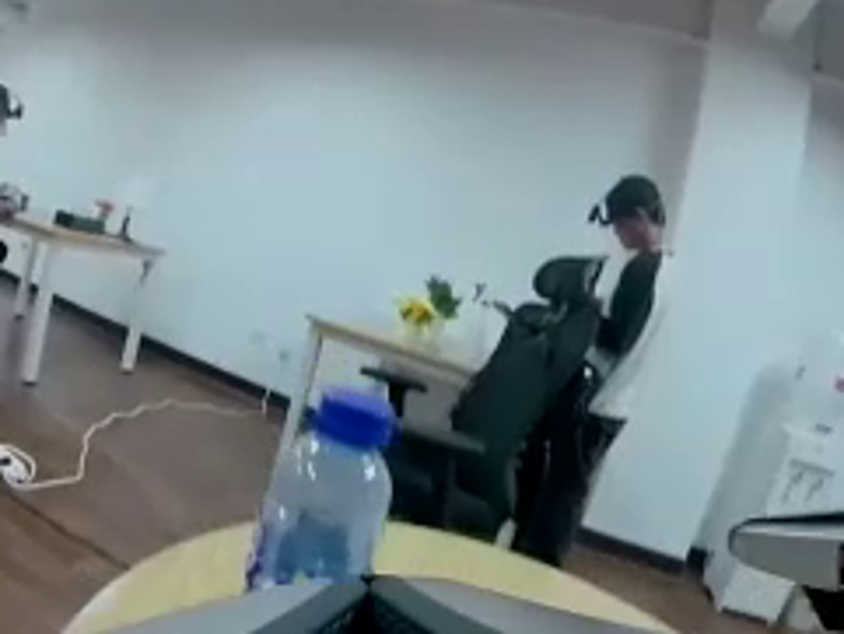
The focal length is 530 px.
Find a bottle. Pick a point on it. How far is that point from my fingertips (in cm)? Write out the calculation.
Where the fingertips would meet: at (409, 543), depth ≈ 11.0 cm
Bottle: at (323, 492), depth ≈ 25.5 cm
Forward = object depth - fingertip depth = 25.5 - 11.0 = 14.5 cm
Right of the fingertips ≈ -3.2 cm
Down from the fingertips ≈ 4.3 cm
Straight-line distance = √(forward² + right² + down²) = √(14.5² + (-3.2)² + 4.3²) = 15.5 cm
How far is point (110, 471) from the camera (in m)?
1.824
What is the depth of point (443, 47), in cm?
277.5
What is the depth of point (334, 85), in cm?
299.6
